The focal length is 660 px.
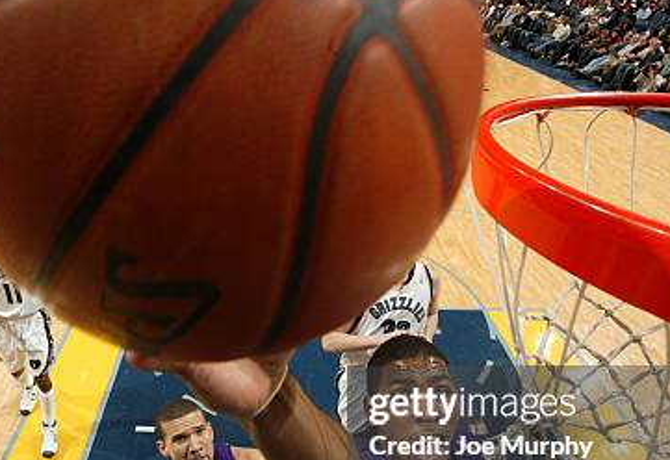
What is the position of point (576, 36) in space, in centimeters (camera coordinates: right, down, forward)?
(518, -418, 1571)

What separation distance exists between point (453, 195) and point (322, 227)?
0.26m

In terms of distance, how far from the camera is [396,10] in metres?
0.75

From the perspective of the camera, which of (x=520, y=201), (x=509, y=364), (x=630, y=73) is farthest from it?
(x=630, y=73)

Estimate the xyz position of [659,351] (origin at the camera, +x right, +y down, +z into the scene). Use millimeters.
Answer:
(1802, 696, 3926)

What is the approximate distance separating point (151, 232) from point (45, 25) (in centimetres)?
23

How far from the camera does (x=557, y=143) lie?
9.25 metres

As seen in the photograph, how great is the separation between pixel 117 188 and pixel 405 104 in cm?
33

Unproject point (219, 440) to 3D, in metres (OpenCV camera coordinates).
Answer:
(-0.63, 1.16, 3.50)

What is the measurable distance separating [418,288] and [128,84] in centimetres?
254

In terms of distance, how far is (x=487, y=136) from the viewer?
6.00 feet

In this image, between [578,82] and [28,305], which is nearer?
[28,305]

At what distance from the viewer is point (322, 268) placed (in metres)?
0.75

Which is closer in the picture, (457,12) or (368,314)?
(457,12)

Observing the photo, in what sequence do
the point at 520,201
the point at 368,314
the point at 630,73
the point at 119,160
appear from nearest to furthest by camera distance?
the point at 119,160
the point at 520,201
the point at 368,314
the point at 630,73

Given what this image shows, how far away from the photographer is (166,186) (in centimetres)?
65

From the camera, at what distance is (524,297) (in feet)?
16.3

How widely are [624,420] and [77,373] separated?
10.8ft

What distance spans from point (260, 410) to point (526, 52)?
58.1 feet

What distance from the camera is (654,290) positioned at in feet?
4.05

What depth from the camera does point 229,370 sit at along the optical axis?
100 centimetres

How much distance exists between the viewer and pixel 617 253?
50.5 inches
